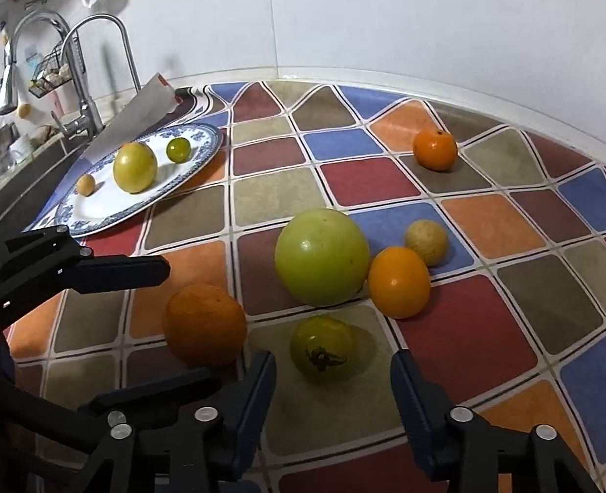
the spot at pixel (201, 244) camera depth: 8 inches
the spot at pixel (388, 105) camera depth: 12 inches
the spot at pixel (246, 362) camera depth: 6 inches
